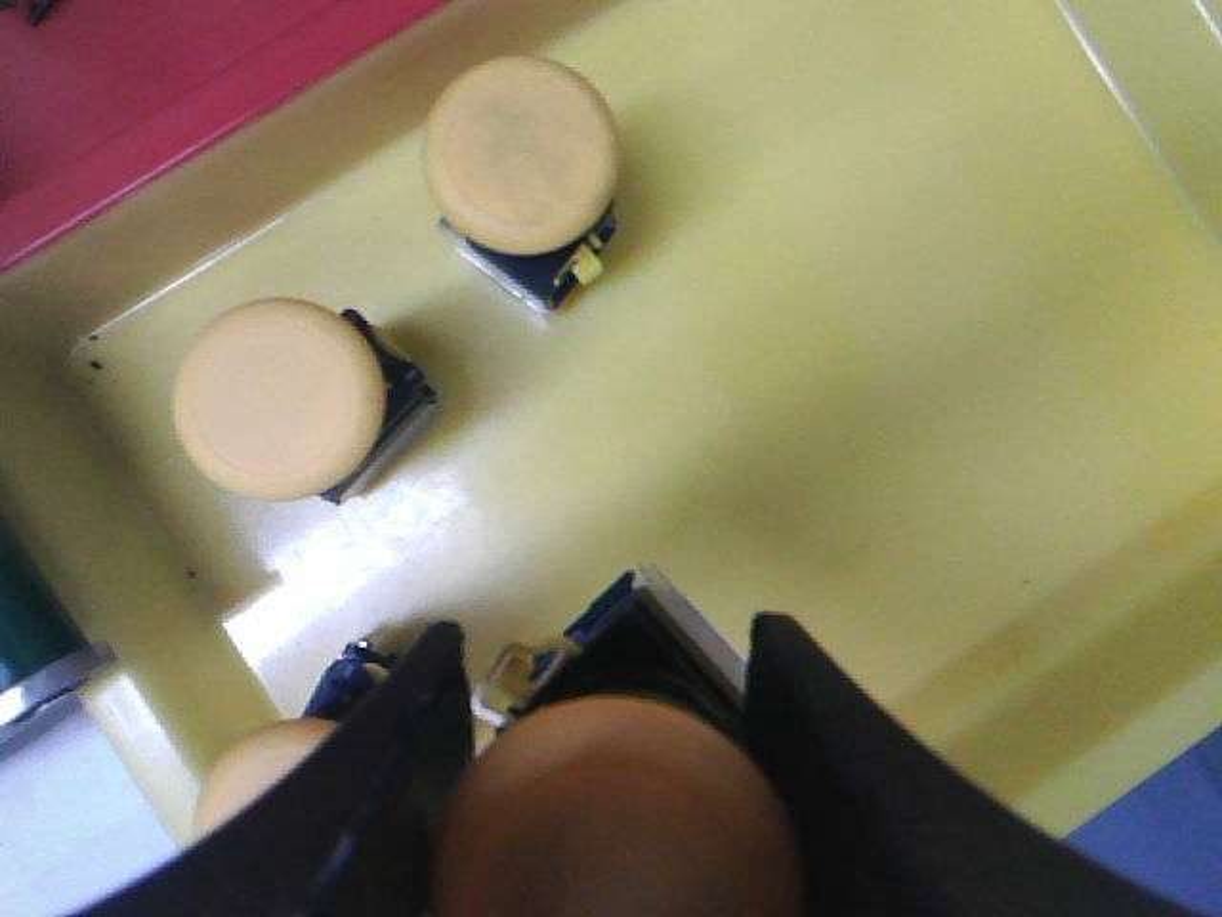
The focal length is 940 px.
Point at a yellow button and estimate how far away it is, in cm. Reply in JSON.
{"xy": [520, 144], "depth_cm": 18.6}
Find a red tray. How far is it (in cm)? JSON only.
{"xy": [121, 86], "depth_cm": 25.6}
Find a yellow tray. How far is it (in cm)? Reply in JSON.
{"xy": [884, 383], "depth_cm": 26.2}
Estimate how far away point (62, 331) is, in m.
0.24
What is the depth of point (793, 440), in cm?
26.0
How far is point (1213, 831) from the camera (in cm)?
26.0
